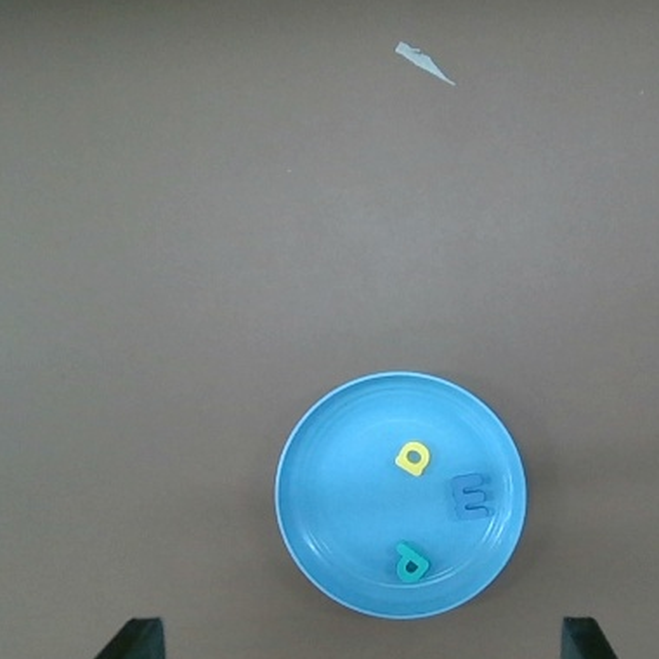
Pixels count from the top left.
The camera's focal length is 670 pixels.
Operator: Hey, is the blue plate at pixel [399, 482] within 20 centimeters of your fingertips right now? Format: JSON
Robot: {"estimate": false}
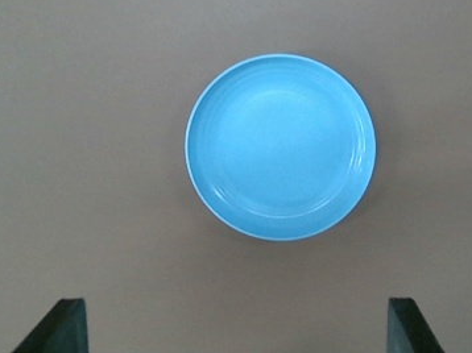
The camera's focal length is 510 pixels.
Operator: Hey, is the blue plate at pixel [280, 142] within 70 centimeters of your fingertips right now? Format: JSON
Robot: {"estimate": true}
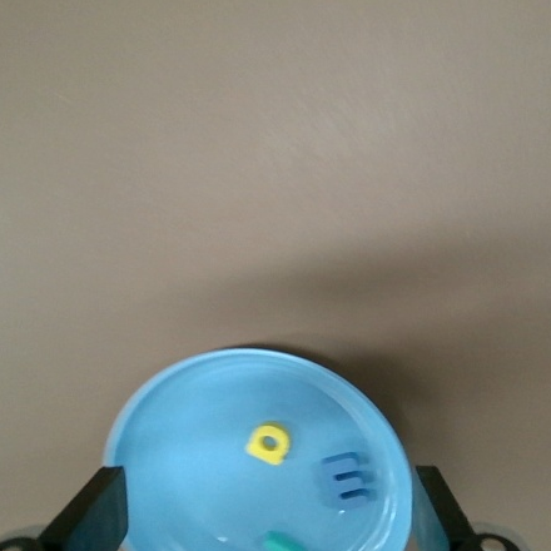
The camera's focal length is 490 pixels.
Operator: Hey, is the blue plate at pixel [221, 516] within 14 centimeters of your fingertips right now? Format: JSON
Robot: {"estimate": false}
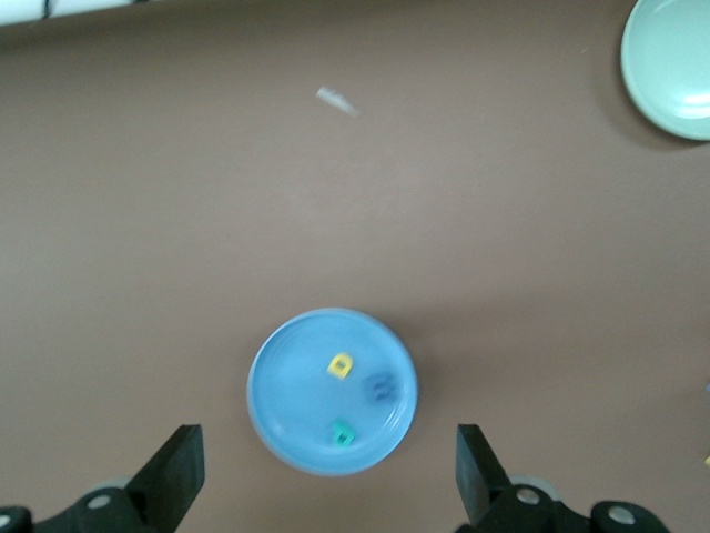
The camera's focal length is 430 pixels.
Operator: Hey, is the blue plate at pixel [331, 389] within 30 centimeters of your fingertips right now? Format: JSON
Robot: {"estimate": false}
